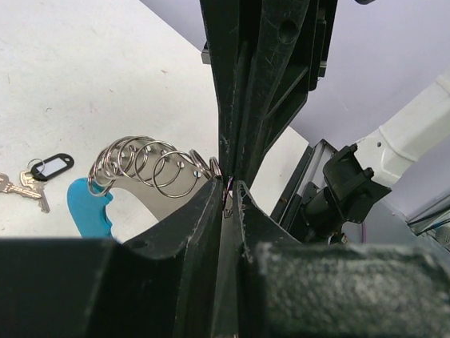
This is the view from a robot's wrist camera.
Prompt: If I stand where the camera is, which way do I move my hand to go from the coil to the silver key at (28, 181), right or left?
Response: Left.

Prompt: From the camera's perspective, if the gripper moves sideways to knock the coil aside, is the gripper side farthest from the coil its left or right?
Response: Right.

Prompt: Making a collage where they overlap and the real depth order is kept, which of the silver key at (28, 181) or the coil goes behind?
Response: The silver key.

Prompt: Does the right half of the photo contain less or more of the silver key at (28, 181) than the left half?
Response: Less.

